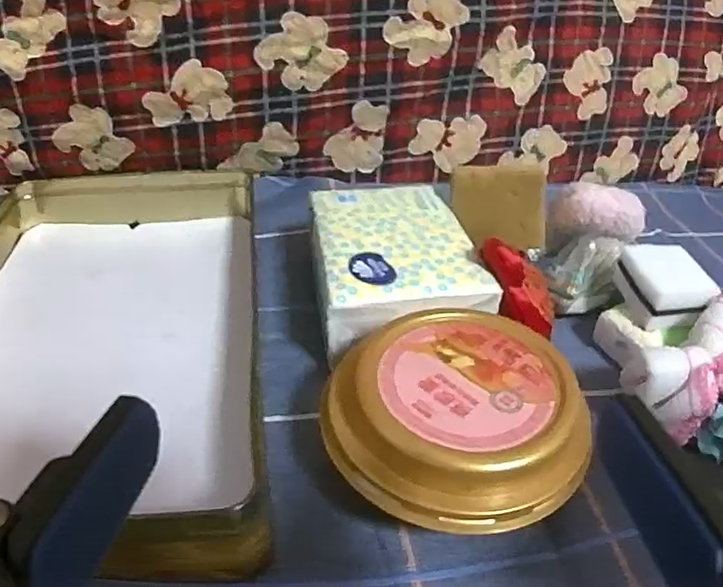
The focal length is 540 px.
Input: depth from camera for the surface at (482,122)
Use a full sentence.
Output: The surface at (482,122) lies at roughly 49.3 centimetres from the camera.
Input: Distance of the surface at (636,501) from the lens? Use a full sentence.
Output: The surface at (636,501) has a depth from the camera of 8.9 centimetres.
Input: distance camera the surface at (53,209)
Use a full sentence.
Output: The surface at (53,209) lies at roughly 37.4 centimetres from the camera.
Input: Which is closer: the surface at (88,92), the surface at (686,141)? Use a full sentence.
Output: Of the surface at (88,92) and the surface at (686,141), the camera is closer to the surface at (88,92).
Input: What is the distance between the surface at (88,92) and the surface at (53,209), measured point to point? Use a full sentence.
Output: Taking depth into account, the surface at (88,92) and the surface at (53,209) are 10.6 centimetres apart.
